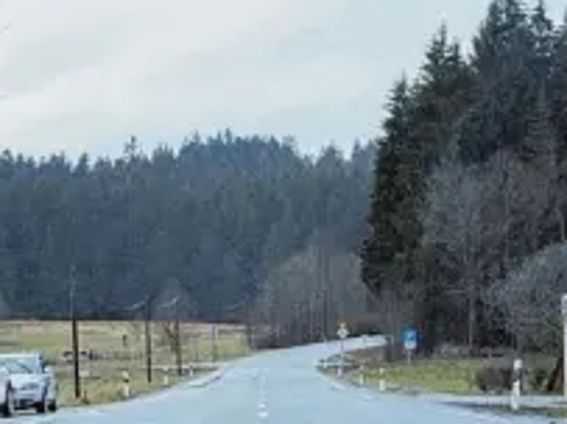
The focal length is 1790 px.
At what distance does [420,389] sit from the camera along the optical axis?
6717 centimetres

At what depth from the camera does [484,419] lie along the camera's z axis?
91.4 ft

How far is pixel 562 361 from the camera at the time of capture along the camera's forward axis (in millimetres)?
53905

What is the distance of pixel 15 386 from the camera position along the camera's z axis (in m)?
41.2

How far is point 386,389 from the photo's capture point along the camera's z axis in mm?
68518

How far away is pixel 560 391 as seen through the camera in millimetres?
56251
